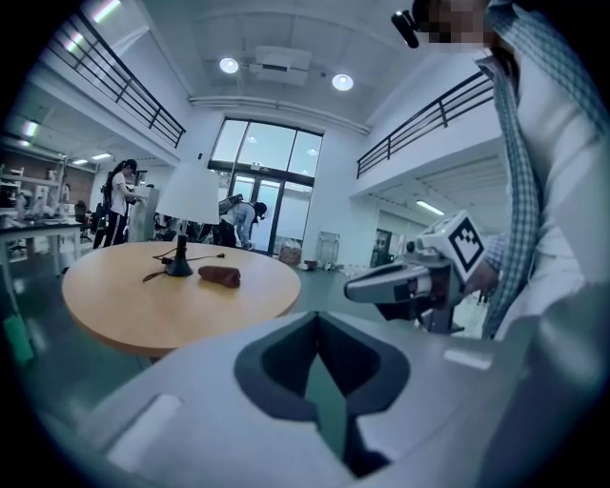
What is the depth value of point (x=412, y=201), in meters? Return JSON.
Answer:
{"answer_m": 3.40}
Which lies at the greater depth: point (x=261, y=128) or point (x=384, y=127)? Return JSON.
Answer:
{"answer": "point (x=261, y=128)"}
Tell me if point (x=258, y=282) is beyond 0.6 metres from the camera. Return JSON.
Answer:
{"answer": false}
